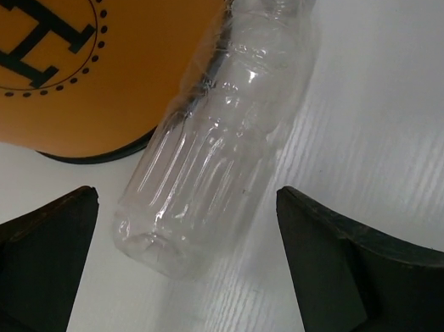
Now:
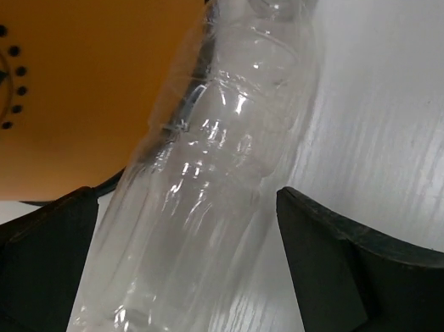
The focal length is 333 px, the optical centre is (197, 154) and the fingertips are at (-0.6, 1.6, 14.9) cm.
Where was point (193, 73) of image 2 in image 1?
[218, 46]
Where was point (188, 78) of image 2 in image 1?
[214, 49]
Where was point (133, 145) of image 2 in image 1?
[166, 105]
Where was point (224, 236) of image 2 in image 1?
[232, 182]
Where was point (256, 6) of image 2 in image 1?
[266, 2]
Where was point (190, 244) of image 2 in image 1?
[205, 185]
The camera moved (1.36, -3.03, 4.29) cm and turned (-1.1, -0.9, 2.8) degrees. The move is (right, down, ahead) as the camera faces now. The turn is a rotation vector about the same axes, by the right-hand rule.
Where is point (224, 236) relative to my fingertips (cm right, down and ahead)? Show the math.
Same point in image 1: (232, 182)
Lens distortion: small
With the camera's turn undone = (232, 182) rotated by (1.1, 0.9, -2.8) degrees = (238, 174)
Disparity in y = 174 - 236 = -62 px
Pixels from centre = 174 - 154 = 20 px
Depth = (focal length * move down - pixels from centre * move ahead) / disparity = (333 * (-3.03) - 20 * 4.29) / (-62) = (-1008.99 - 85.8) / (-62) = -1094.79 / (-62) = 17.7 cm
Right of the camera = (x - centre x) * depth / focal length = (224 - 197) * 17.7 / 333 = 1.4 cm
Down from the camera = (y - centre y) * depth / focal length = (236 - 154) * 17.7 / 333 = 4.4 cm
From the fingertips = (right, down, depth) - fingertips = (1.4, 4.4, 17.7) - (-0.6, 1.6, 14.9) = (2.0, 2.8, 2.8) cm
Would closing now pinch that exact spot? no
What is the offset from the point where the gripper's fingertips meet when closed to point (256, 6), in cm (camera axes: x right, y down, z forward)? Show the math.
Same point in image 1: (266, 2)
Lens distortion: small
With the camera's turn undone = (266, 2) rotated by (1.1, 0.9, -2.8) degrees = (264, -10)
Disparity in y = -10 - 6 = -16 px
Pixels from centre = -10 - 154 = -164 px
Depth = (focal length * move down - pixels from centre * move ahead) / disparity = (333 * (-3.03) - (-164) * 4.29) / (-16) = (-1008.99 - (-703.56)) / (-16) = -305.43 / (-16) = 19.1 cm
Right of the camera = (x - centre x) * depth / focal length = (256 - 197) * 19.1 / 333 = 3.4 cm
Down from the camera = (y - centre y) * depth / focal length = (6 - 154) * 19.1 / 333 = -8.5 cm
From the fingertips = (right, down, depth) - fingertips = (3.4, -8.5, 19.1) - (-0.6, 1.6, 14.9) = (4.0, -10.1, 4.2) cm
Would closing now pinch that exact spot? no
